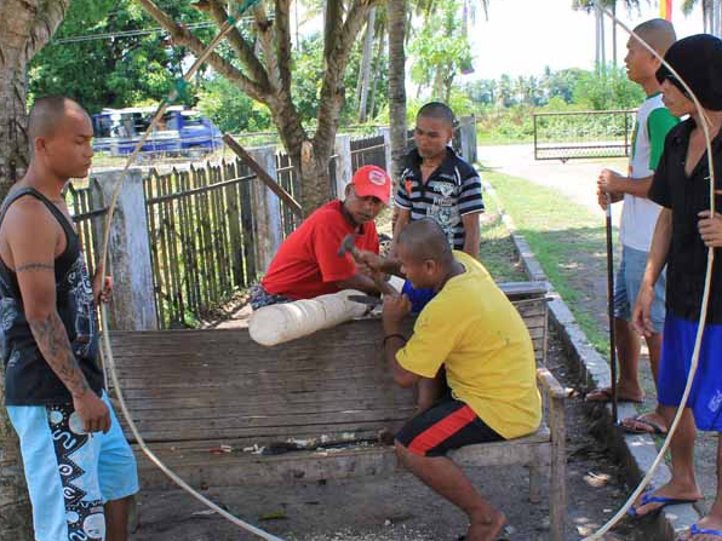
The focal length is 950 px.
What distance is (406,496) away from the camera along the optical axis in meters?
4.99

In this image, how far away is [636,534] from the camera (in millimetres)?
4319

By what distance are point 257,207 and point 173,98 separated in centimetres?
733

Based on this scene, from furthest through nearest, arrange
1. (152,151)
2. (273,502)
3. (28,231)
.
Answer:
(152,151)
(273,502)
(28,231)

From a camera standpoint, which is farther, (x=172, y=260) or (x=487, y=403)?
(x=172, y=260)

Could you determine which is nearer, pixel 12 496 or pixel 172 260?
pixel 12 496

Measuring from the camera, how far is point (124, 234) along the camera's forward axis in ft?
24.2

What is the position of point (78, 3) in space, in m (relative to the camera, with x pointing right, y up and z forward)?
(-4.46, 4.22, 15.27)

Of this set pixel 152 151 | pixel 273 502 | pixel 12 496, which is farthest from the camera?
pixel 152 151

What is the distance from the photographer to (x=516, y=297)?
4.89 m

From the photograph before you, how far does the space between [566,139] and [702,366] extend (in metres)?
35.4

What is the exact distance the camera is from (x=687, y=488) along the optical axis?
419 centimetres

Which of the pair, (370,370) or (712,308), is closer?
(712,308)

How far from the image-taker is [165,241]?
27.2ft

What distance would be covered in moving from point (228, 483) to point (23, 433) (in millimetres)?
1032

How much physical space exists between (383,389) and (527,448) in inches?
28.8

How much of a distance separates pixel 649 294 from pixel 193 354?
6.75 ft

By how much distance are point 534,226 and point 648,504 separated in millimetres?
11030

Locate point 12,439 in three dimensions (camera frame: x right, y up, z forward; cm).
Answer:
(-141, -69, 390)

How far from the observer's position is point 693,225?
12.6ft

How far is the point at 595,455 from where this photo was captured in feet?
17.7

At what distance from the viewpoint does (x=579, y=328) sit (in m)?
7.69

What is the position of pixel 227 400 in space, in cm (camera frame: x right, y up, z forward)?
(-62, -60, 441)
